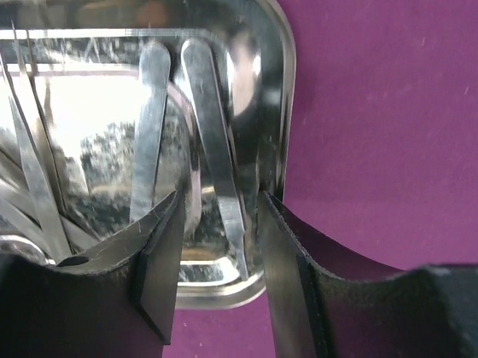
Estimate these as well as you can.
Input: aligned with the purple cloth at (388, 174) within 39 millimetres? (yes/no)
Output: No
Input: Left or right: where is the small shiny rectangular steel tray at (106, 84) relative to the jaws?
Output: Left
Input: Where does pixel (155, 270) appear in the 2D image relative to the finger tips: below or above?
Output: Below
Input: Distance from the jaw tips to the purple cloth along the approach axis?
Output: 5 millimetres
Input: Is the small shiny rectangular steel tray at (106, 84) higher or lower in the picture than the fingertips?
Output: Higher
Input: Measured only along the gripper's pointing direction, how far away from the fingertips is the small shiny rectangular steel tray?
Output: 19 millimetres
